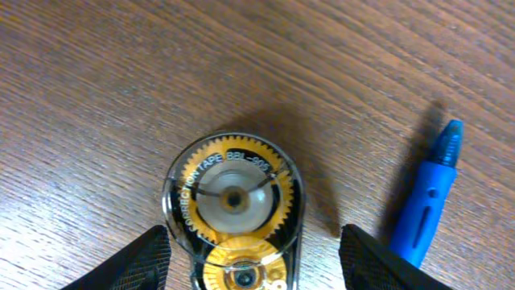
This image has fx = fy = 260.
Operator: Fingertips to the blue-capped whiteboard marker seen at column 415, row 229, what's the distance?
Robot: 0.057 meters
